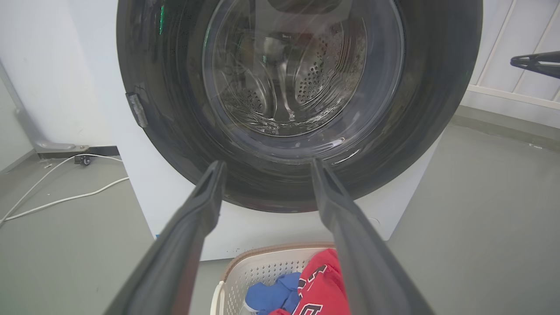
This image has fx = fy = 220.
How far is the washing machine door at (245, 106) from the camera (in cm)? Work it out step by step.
Actual size ≈ 48.8 cm
Opposite edges: (130, 106), (457, 106)
Apparent size = 457 − 130 = 327 px
Depth = focal length × actual size / apparent size = 220 × 48.8 / 327 = 32.8 cm
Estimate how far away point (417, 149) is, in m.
0.373
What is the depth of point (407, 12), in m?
0.279
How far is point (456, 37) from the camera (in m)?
0.284
